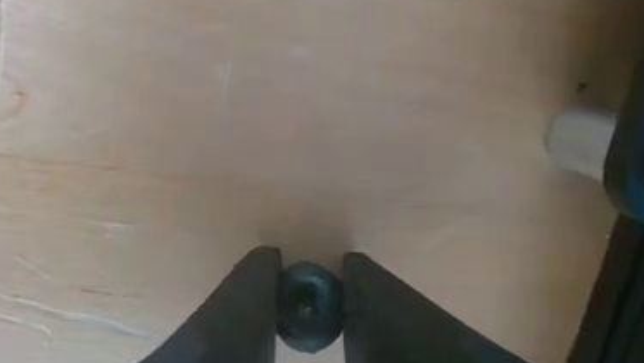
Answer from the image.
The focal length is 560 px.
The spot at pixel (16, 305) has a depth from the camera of 91 mm.
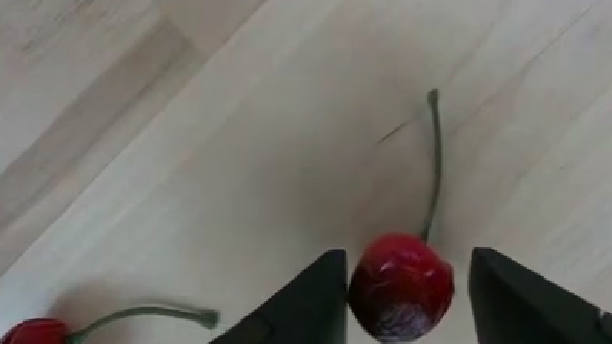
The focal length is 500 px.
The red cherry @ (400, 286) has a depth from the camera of 90 mm.
